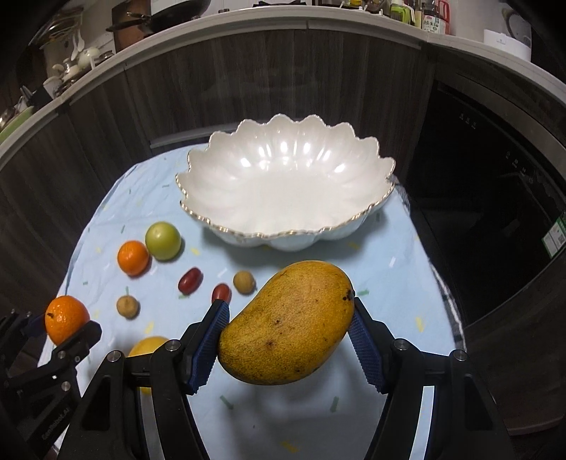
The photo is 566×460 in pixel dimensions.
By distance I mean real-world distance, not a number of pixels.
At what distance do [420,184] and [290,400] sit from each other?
0.776 metres

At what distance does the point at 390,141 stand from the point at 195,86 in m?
0.683

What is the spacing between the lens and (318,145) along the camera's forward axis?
1.115ft

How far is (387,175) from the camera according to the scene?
238mm

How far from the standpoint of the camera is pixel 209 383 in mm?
161

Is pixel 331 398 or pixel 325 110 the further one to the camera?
pixel 325 110

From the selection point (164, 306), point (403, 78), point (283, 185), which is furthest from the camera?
point (403, 78)

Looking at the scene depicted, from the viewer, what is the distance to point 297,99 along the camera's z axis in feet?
1.840

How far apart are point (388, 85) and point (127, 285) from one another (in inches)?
31.75

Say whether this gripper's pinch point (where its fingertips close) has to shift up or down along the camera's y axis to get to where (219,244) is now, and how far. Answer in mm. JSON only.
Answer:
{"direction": "up", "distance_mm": 36}

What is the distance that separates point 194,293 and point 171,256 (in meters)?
0.061

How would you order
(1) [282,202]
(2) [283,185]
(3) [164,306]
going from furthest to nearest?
(2) [283,185] → (1) [282,202] → (3) [164,306]

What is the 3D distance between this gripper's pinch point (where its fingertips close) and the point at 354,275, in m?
0.119

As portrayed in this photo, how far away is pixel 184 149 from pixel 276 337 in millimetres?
485

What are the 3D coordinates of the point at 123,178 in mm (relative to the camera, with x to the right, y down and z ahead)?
(-366, -149, 375)

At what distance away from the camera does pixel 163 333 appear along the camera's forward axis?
0.191 meters

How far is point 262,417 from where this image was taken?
0.142 metres

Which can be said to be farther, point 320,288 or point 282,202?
point 282,202

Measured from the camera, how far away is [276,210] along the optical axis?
0.283 meters

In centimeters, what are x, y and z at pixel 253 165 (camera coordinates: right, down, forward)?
(-5.5, -13.4, 34.9)

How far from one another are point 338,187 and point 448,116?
487 mm

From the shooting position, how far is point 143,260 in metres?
0.230

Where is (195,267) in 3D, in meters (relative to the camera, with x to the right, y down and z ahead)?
(-0.101, 0.026, 0.229)

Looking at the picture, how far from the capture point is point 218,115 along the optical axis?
0.591m

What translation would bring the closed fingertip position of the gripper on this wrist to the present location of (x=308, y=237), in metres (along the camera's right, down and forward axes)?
(0.018, -0.042, 0.057)

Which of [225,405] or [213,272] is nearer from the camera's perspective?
[225,405]

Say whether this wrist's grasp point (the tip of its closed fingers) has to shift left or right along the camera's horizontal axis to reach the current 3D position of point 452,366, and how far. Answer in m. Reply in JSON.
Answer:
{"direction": "right", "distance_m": 0.060}
